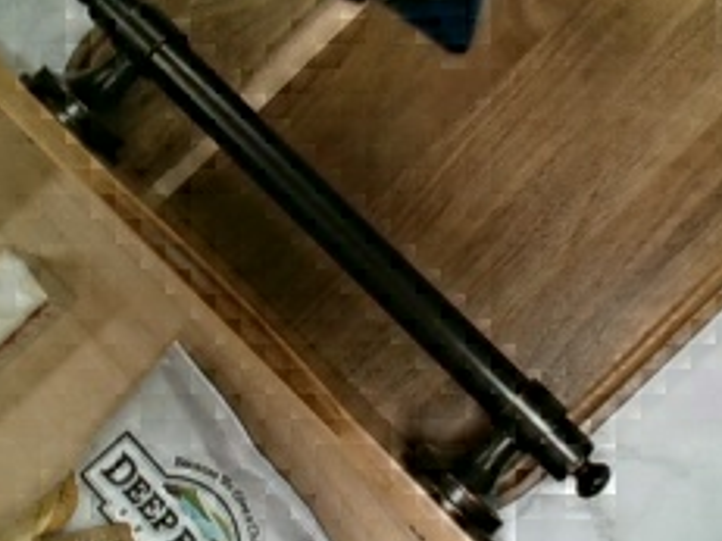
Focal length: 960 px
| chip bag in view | Yes |
